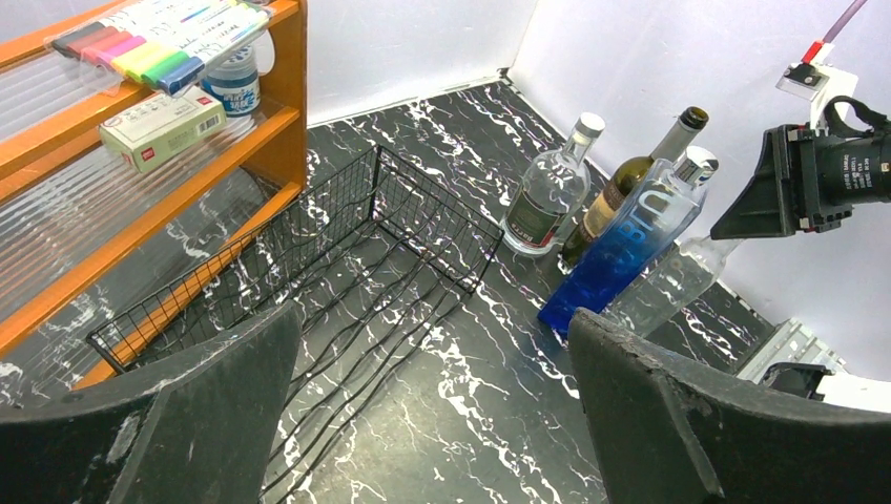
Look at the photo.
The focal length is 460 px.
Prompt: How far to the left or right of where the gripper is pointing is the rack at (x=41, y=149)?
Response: Best guess: 0.254 m left.

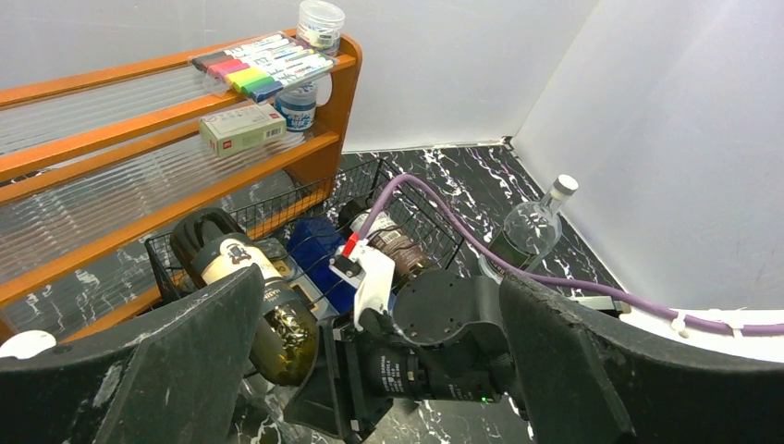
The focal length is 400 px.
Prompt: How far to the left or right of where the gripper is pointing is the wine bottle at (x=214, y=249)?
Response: Best guess: 0.180 m left.

